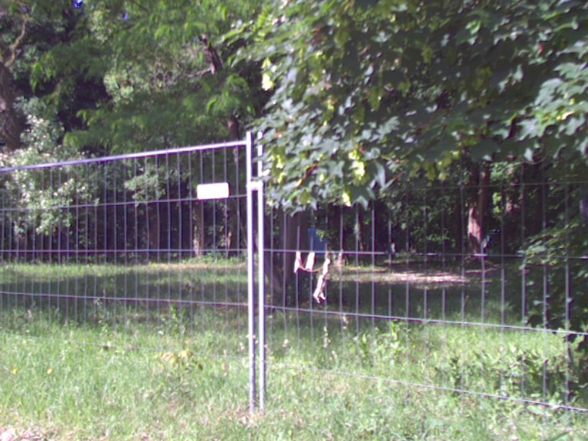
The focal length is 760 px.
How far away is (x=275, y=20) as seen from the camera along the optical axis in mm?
3749

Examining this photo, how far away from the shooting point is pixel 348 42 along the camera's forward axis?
10.8 feet

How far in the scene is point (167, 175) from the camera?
25911mm

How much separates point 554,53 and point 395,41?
0.69 metres

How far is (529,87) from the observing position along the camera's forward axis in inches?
136

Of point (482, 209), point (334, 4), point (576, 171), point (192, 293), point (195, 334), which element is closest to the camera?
point (334, 4)

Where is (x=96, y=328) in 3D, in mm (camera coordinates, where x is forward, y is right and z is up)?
(9124, -2441, -1295)

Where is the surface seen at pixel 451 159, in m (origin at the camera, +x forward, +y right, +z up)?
(3.54, 0.70, 0.27)

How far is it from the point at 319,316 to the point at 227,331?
7.01ft

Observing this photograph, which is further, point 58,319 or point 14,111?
point 14,111

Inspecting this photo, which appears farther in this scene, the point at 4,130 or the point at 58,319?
the point at 4,130

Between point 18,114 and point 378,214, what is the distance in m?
15.2

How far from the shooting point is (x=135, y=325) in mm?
9682

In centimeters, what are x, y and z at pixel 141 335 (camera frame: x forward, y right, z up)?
(879, -181, -132)

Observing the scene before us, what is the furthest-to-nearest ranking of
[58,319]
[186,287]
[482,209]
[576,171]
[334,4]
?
[482,209] > [186,287] > [58,319] > [576,171] > [334,4]

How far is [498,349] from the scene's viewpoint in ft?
25.5

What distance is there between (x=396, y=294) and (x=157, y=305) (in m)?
4.67

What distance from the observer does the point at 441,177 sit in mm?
4067

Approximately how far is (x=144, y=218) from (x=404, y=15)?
88.8 ft

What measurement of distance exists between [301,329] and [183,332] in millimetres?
1505

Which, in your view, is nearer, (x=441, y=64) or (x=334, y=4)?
(x=334, y=4)

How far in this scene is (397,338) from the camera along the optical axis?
844 centimetres

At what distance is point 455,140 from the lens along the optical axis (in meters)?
3.53
